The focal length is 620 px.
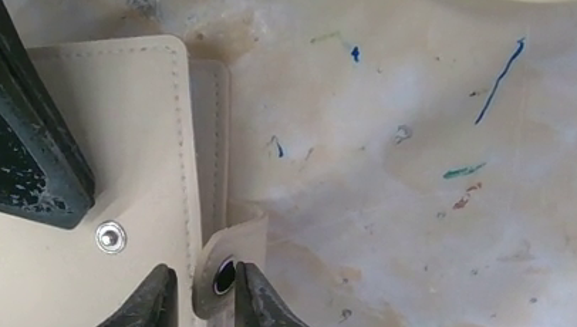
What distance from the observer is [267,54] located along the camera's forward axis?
0.584ft

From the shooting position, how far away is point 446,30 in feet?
0.57

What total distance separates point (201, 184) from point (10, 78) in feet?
0.22

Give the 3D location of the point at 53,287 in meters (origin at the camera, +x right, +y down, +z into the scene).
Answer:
(-0.067, 0.035, 0.168)

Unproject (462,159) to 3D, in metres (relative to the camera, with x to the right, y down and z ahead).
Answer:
(0.048, -0.001, 0.178)

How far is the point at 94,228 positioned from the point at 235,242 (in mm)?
39

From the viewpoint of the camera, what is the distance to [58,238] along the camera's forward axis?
0.17m

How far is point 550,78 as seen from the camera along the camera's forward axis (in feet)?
0.57

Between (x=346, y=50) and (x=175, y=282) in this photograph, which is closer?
(x=175, y=282)

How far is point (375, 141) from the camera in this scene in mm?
179

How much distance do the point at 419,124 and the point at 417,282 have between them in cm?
4.6

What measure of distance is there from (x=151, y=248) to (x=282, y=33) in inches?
2.77

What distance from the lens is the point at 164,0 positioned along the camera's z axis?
17.8 cm

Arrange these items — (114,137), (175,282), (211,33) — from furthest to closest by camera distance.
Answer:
(211,33) → (114,137) → (175,282)

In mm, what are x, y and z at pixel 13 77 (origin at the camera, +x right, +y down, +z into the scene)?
(-60, -19, 128)

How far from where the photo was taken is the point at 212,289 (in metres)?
0.15

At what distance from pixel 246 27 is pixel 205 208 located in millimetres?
54

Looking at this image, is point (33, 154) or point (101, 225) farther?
point (101, 225)

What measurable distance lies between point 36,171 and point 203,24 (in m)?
0.07

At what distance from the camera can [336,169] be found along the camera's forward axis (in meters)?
0.18

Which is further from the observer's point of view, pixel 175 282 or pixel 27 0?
pixel 27 0

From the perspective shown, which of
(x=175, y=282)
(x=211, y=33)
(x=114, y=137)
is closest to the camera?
(x=175, y=282)

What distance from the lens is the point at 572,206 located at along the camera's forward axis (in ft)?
0.58
